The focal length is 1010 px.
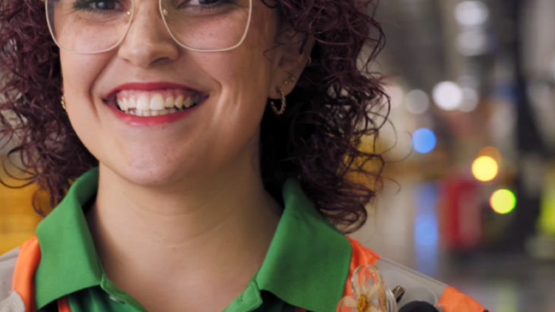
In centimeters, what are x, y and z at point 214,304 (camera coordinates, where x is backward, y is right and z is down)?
(-158, -10, 23)

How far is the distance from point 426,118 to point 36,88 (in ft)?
106

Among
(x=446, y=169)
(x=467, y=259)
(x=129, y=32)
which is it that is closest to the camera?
(x=129, y=32)

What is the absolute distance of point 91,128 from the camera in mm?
1501

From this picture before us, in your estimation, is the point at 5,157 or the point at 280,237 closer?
the point at 280,237

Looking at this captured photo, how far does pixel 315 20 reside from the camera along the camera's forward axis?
1591 millimetres

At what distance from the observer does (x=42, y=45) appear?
167cm

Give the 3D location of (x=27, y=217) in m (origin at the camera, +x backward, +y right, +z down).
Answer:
(-11.10, -2.79, 0.69)

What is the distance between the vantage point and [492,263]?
12.3 m

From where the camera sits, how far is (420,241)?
15.2 metres

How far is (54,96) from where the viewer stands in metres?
1.77

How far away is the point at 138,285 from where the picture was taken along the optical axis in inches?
62.2

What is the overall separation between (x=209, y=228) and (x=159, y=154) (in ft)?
0.61

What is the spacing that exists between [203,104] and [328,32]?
29cm

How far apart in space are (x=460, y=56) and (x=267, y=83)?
167 feet

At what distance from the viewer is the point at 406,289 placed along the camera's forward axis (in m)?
1.57

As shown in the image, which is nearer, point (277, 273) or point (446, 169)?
point (277, 273)

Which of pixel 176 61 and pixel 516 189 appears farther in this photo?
pixel 516 189

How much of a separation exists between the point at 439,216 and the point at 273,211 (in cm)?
1254

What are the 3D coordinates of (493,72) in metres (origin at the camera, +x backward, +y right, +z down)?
(-13.35, 2.78, -1.09)

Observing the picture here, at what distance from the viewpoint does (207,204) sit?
5.19 ft

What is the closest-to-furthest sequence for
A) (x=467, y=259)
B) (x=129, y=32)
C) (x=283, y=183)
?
(x=129, y=32) < (x=283, y=183) < (x=467, y=259)

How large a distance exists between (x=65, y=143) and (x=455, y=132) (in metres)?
27.9
